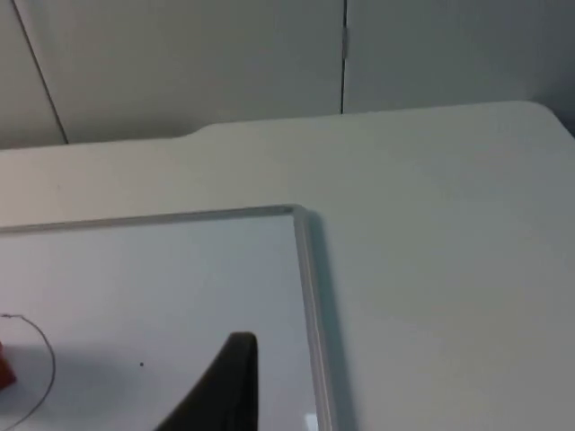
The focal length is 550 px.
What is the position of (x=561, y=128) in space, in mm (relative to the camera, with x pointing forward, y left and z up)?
(754, -376, 140)

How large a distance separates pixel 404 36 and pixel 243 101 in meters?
0.236

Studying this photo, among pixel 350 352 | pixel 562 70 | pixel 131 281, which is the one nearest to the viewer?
pixel 350 352

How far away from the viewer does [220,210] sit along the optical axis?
641mm

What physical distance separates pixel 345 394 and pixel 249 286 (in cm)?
15.0

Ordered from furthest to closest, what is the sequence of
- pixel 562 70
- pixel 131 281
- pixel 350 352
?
pixel 562 70, pixel 131 281, pixel 350 352

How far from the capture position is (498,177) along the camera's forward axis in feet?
2.232

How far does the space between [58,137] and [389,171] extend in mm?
482

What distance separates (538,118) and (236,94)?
427 millimetres

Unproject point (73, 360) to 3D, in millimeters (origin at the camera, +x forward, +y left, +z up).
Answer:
(496, 191, -116)

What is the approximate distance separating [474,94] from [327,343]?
0.487 meters

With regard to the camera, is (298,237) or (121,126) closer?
(298,237)

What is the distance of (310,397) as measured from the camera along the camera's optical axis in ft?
1.507

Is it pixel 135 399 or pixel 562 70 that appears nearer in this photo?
pixel 135 399

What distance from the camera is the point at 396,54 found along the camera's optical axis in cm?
74.8

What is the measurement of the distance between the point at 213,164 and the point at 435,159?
0.955ft

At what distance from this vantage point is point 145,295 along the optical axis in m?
0.550

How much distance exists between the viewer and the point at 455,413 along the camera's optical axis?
447 millimetres

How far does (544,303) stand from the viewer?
1.731 feet

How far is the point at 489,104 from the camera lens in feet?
2.669

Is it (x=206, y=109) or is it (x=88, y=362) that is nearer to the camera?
(x=88, y=362)

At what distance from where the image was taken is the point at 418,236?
23.83 inches

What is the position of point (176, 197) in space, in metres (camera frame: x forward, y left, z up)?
(0.677, 0.136, 0.042)
